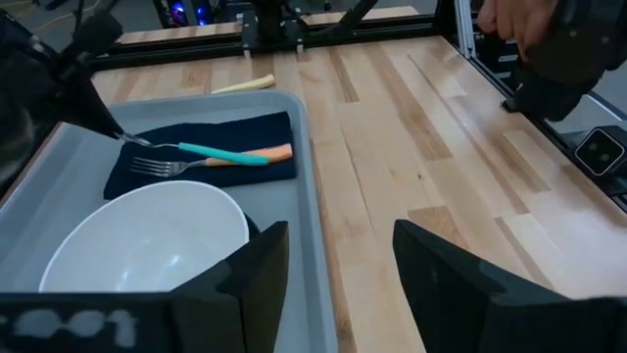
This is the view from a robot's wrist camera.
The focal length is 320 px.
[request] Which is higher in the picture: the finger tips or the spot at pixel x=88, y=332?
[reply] the finger tips
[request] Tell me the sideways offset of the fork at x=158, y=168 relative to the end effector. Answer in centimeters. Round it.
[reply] left 21
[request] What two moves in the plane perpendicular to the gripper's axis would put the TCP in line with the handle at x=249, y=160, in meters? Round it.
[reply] left 0.09, then down 0.06
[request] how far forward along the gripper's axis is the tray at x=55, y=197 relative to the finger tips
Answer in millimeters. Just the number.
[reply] 260
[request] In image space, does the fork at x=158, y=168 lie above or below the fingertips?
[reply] above
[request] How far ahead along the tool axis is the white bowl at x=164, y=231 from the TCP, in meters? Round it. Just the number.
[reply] 0.17
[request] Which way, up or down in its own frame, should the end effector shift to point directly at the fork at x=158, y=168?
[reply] down
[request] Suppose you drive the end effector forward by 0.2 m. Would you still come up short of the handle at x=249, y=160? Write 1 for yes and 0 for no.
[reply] 1
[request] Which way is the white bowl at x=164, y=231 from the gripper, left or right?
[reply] left
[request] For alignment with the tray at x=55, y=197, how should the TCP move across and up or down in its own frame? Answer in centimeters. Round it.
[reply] left 33, then down 10
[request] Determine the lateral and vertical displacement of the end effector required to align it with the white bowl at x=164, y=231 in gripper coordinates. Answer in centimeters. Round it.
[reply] left 15, then down 9
